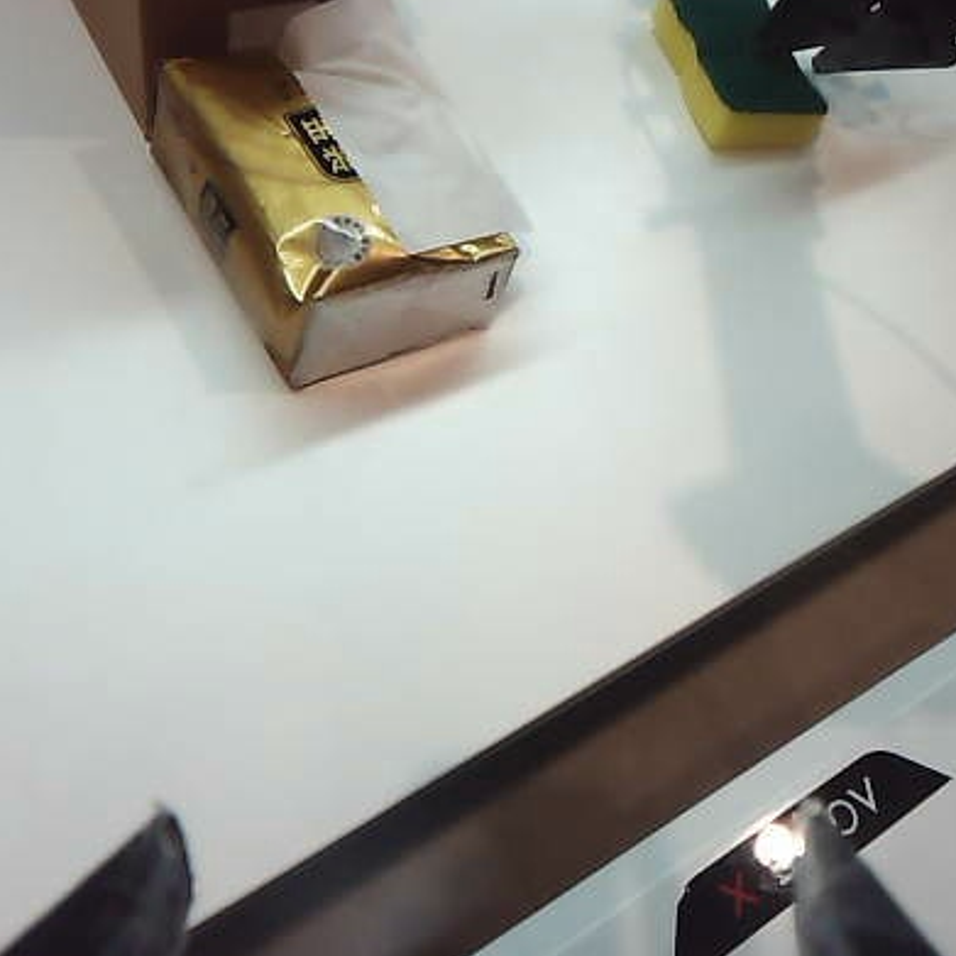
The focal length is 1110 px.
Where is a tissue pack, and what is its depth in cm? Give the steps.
Position in the image: (341, 297)
Edges: (154, 123), (438, 339)
Size in the image = √((438 - 154)² + (339 - 123)²) = 357 px
True size ≈ 15.1 cm
Depth = focal length · true size / size in the image = 1110 · 15.1 / 357 = 46.9 cm
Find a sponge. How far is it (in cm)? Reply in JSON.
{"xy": [749, 101], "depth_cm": 61.8}
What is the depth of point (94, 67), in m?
0.52
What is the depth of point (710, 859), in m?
0.41
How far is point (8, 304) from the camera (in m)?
0.44
